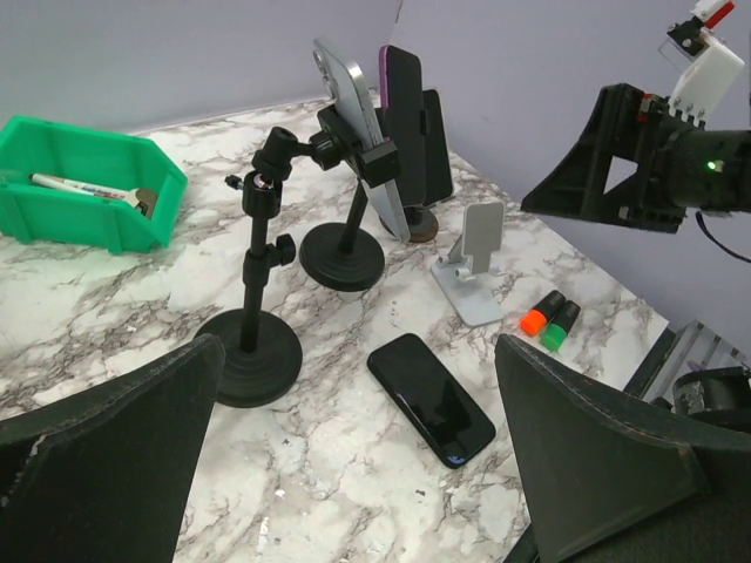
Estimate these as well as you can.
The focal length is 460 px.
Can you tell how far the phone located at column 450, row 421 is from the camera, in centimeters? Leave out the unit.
48
